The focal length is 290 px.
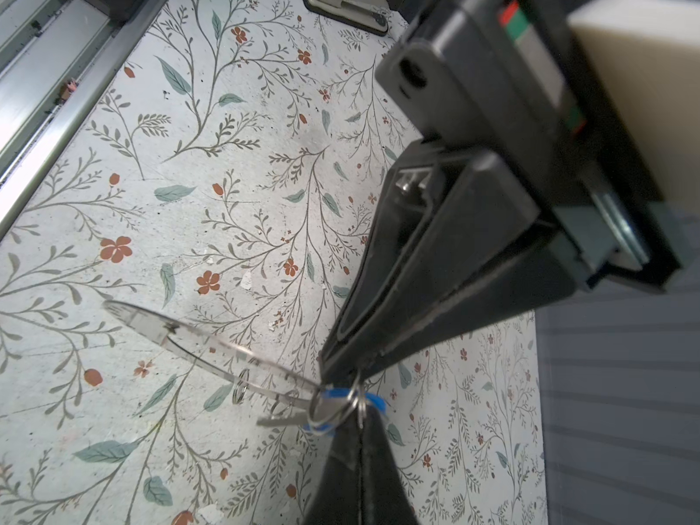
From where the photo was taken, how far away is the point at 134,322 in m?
0.213

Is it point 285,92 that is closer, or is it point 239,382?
point 239,382

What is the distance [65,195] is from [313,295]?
0.640ft

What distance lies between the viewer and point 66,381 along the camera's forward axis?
18.8 cm

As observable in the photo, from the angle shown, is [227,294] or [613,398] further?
[613,398]

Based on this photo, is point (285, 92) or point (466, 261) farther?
point (285, 92)

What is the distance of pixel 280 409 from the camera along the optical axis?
0.259m

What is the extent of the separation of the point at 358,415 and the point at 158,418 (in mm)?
192

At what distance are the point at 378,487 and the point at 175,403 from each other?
0.208m

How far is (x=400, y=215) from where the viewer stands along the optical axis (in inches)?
4.44

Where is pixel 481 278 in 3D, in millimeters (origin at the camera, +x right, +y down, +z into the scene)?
(35, 4, 77)

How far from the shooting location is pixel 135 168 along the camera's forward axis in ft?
0.758

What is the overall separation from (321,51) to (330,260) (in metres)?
0.258

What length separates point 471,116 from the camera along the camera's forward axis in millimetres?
62

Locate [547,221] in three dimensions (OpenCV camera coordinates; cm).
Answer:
(4.9, -1.0, 7.1)

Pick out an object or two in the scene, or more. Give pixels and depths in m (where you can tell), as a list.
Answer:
- small ring [242, 388]
- small grey key [281, 419]: 0.258 m
- clear flat strip [193, 343]

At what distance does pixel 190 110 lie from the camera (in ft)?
0.863

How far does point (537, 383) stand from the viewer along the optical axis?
1.753 ft
